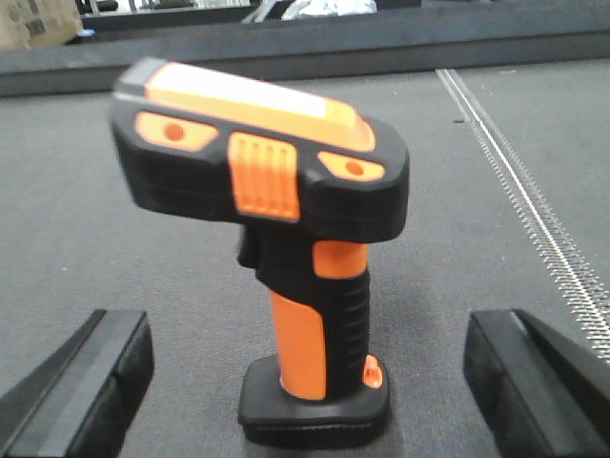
**Calculate the distance from the point at 412,387 to the point at 597,141. (Unit: centimetres) Digits only.**
37.4

**How much is the distance from the point at 185,364 to the point at 343,369 in centimetres? Digits only.**
11.6

**What's the depth of the point at 412,387 in this frame in centimetres? Digits only.**
26.6

**Given 10 centimetres, is the point at 428,386 nearer the camera than that?**
no

**Give the depth of the point at 104,267 relative to the camera. (Unit: centimetres) Digits only.**
38.3

